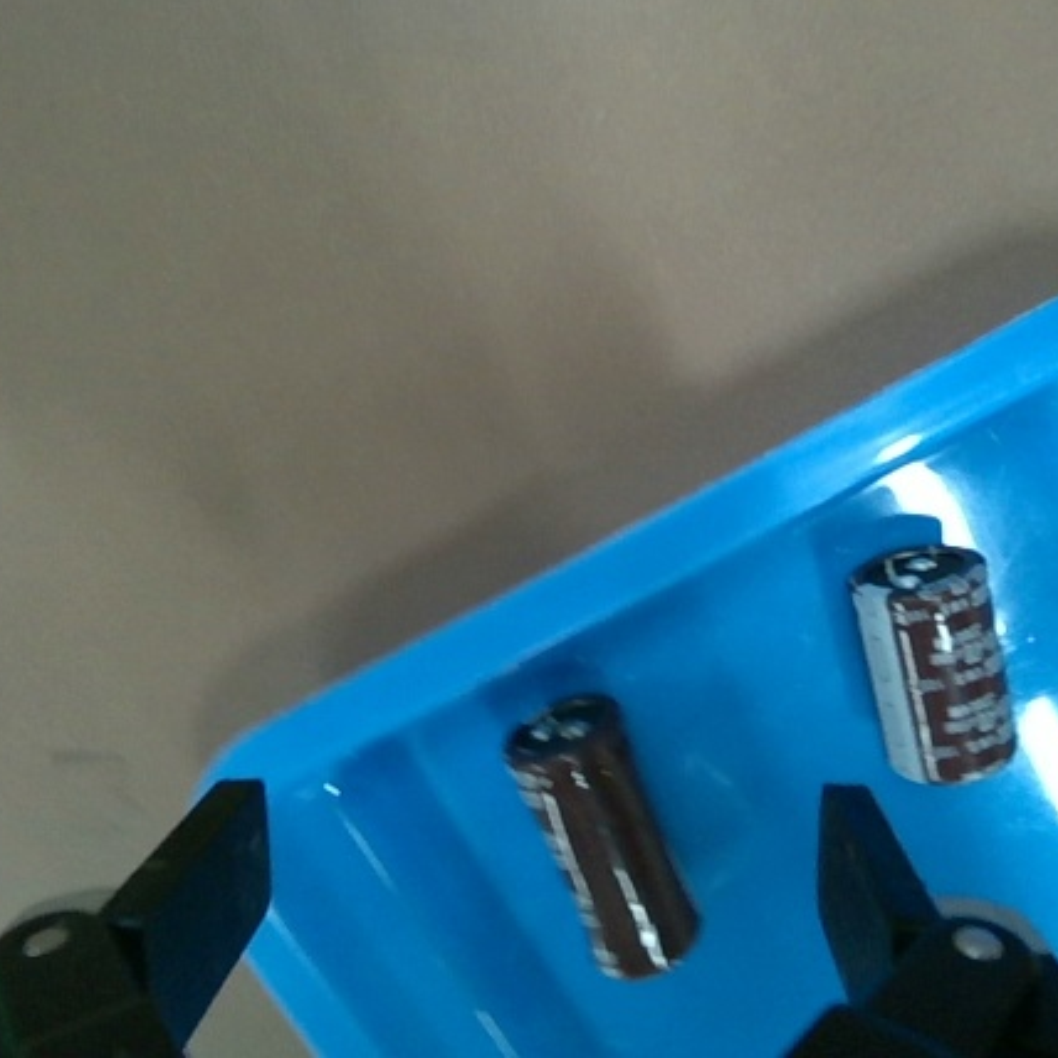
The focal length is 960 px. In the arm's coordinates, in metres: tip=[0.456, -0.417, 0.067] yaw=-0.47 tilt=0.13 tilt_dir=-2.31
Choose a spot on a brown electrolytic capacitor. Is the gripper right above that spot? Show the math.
Brown electrolytic capacitor: pixel (572, 760)
Spot straight below the gripper: (571, 665)
Error right in the image ≈ 0.002 m
Error up in the image ≈ -0.010 m
Image right, in the arm's axes = (cos(yaw), sin(yaw)) = (cos(-0.47), sin(-0.47)) = (0.892, -0.453)
Image up, in the arm's axes = (-sin(yaw), cos(yaw)) = (0.453, 0.892)
Move = error right × image right + error up × image up = 0.002 × (0.892, -0.453) + (-0.010) × (0.453, 0.892) = (-0.003, -0.010) m
Goal = tip + move = (0.456, -0.417) + (-0.003, -0.010) = (0.453, -0.427) m
Distance to move = √((-0.003)² + (-0.010)²) = 0.010 m
Lined up (within 0.02 m)? 0.010 < 0.02, so yes
